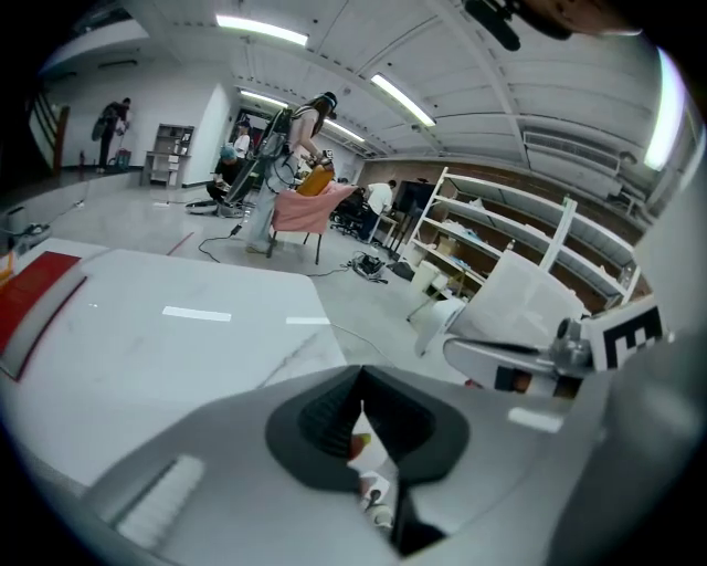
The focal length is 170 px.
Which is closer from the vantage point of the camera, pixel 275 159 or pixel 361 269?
pixel 275 159

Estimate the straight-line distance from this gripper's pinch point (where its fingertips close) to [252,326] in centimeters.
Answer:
27.0

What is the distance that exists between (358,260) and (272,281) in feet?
5.531

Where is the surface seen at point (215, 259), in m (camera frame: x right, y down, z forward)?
(-1.080, -0.162, 1.025)

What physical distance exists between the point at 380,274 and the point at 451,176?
6.680 ft

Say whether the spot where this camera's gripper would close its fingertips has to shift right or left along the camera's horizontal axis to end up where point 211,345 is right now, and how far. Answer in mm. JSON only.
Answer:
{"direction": "left", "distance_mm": 244}

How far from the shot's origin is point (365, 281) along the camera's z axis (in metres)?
1.824

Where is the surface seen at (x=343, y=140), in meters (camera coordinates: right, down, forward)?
(-0.526, -4.534, 4.456)

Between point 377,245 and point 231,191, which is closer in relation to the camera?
point 231,191

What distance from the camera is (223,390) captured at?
0.537 ft

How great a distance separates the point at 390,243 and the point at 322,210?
9.118ft

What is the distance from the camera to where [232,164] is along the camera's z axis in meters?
1.577

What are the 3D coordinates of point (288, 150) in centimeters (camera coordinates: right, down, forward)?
(-54.6, -101.0, 104.5)

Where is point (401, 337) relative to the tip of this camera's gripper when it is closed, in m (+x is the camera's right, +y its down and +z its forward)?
(0.304, 0.367, 1.061)

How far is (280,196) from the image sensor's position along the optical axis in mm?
1201

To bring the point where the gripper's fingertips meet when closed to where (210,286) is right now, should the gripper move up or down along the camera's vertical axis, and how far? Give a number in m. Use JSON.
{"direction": "up", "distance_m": 0.040}

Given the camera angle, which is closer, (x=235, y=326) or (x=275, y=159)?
(x=235, y=326)

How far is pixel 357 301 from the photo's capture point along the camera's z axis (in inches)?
54.26

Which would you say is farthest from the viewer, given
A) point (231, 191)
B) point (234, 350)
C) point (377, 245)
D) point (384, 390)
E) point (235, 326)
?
point (377, 245)

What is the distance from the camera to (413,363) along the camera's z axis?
97.0cm

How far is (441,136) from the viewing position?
2618mm

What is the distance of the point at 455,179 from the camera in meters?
2.245

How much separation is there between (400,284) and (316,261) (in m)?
1.164

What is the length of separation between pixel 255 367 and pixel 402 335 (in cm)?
113.2

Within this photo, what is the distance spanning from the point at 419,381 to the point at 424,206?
11.396 ft

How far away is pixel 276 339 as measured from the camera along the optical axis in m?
0.279

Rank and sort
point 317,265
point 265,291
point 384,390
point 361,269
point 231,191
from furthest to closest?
point 361,269 → point 317,265 → point 231,191 → point 265,291 → point 384,390
